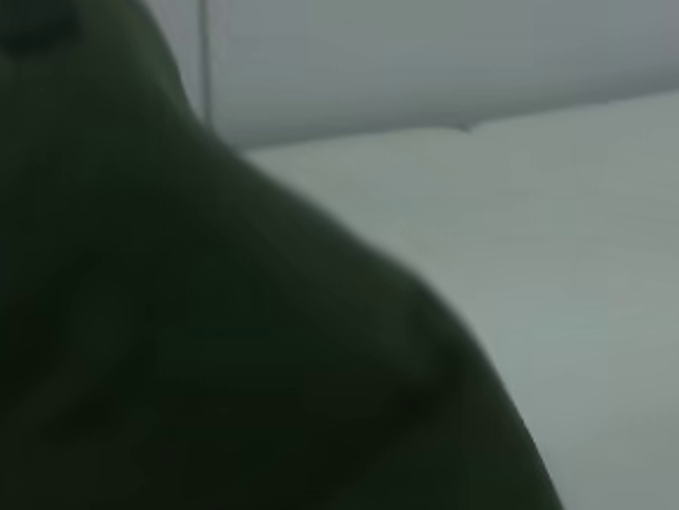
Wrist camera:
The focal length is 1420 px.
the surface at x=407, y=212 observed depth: 731 mm.
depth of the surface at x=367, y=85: 893 mm.
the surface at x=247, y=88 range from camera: 863 mm.
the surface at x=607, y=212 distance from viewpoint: 723 mm.
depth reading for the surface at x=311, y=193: 762 mm.
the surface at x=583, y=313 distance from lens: 598 mm.
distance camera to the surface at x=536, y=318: 593 mm.
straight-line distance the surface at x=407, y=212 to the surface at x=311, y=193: 60 mm.
